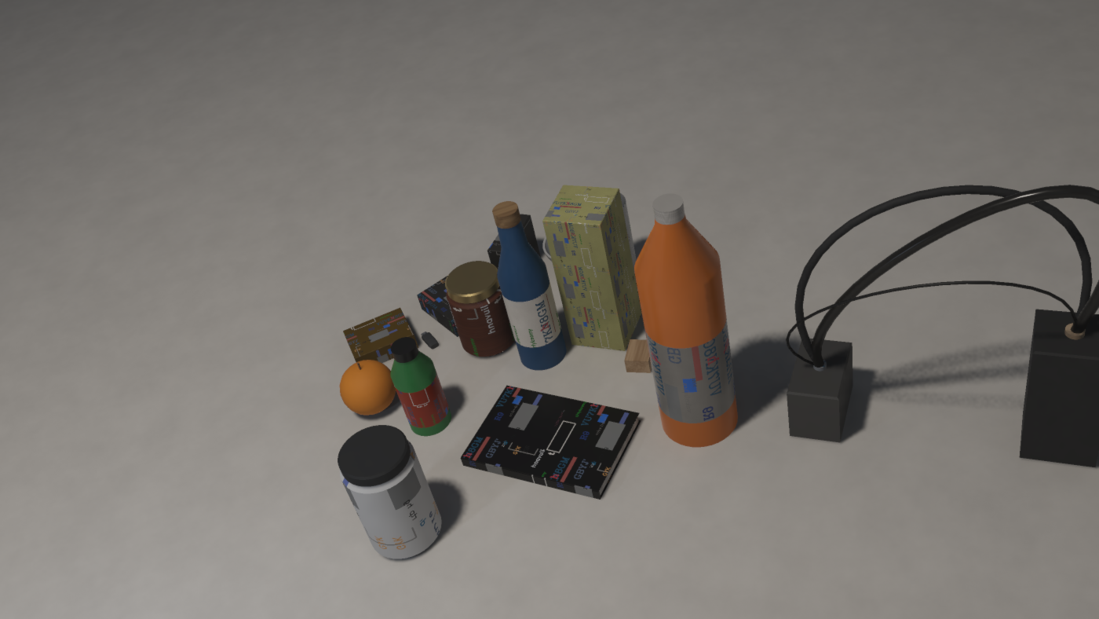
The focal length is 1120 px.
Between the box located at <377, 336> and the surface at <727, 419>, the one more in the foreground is the surface at <727, 419>.
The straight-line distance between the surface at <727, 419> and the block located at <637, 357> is 0.16 m.
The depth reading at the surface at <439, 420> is 1.36 m.
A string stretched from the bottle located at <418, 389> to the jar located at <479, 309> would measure 0.14 m.
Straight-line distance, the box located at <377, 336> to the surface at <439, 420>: 0.19 m.
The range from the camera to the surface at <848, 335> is 1.36 m.
